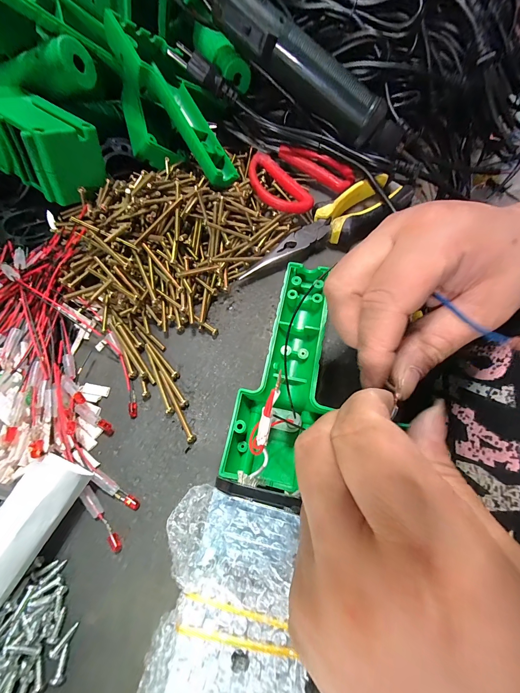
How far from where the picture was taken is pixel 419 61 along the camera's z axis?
0.331 meters

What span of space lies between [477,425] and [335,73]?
32.7 cm

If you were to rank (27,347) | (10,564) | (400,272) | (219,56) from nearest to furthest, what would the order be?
(400,272)
(10,564)
(27,347)
(219,56)

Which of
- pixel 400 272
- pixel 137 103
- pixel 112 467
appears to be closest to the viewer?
pixel 400 272

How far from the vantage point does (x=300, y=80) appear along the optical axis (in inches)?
10.90

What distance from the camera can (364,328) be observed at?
12.5 cm

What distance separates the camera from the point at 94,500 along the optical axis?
17.0 centimetres

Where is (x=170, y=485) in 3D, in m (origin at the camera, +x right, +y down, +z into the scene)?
(-0.057, 0.088, 0.178)

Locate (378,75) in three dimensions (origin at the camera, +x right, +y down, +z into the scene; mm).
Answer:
(130, -298, 311)

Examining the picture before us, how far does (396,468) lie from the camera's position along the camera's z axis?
0.081 m

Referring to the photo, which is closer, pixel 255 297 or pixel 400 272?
pixel 400 272

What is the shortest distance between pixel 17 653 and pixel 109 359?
16.2cm

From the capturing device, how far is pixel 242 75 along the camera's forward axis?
0.303 metres

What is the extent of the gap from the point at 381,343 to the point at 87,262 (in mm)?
226

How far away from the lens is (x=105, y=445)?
18.9 centimetres

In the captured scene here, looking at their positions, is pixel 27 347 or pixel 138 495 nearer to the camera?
pixel 138 495

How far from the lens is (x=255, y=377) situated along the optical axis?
201 mm

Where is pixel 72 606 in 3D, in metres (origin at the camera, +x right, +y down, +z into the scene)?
(-0.101, 0.140, 0.152)

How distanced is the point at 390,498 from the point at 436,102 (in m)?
0.429

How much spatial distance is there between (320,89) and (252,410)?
1.029 feet

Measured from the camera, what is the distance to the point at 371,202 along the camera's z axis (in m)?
0.290

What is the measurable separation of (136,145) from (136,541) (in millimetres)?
322

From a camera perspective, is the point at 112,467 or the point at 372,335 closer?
the point at 372,335
